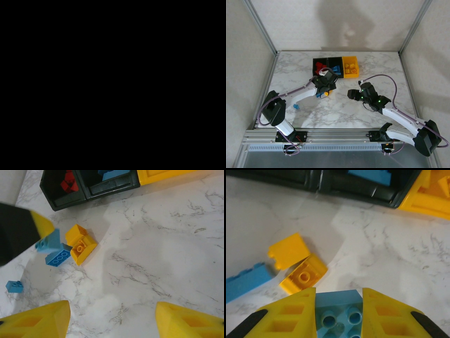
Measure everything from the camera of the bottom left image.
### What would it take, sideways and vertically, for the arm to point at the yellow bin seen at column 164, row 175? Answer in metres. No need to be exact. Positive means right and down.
[0.08, -0.10]

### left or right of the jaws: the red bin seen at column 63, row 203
left

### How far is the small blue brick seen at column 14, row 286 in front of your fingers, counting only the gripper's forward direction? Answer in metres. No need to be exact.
0.24

